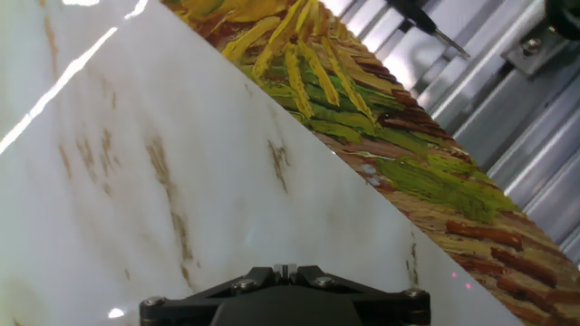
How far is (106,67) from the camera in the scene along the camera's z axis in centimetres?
33.2

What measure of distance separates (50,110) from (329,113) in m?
0.226

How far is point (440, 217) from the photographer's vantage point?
32.0 cm

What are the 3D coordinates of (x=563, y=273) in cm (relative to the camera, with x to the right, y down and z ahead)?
(20.8, 8.8, 31.5)

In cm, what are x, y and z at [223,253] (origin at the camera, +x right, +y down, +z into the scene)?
(-5.5, 7.5, 32.8)

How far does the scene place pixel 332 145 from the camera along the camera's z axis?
1.062 feet

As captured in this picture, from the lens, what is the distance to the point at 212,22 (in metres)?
0.328

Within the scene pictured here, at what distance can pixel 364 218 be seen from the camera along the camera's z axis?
32.3cm

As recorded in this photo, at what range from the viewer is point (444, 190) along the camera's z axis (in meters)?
0.320

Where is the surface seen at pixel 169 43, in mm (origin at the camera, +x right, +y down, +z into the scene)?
(-99, -93, 329)

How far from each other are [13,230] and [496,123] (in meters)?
0.398

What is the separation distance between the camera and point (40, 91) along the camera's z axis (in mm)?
334

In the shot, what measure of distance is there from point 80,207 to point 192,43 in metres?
0.161

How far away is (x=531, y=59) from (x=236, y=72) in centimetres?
23.0

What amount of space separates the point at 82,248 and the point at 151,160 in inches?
3.60

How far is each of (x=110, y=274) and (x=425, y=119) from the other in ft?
0.922

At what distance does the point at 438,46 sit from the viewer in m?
0.322

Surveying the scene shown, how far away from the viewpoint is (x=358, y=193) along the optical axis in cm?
32.3
